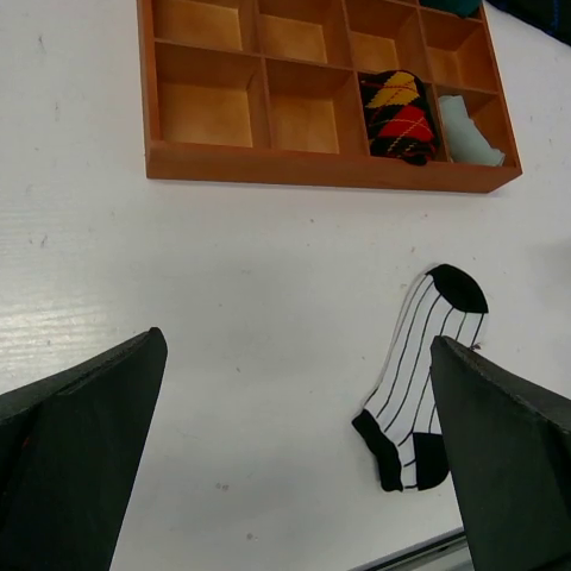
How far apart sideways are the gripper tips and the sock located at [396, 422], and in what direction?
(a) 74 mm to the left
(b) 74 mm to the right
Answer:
(b) 74 mm to the right
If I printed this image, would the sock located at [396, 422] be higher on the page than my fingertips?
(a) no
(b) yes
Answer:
(a) no
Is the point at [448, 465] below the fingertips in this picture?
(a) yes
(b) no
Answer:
(a) yes
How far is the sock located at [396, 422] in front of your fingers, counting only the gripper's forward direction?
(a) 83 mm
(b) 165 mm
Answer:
(a) 83 mm
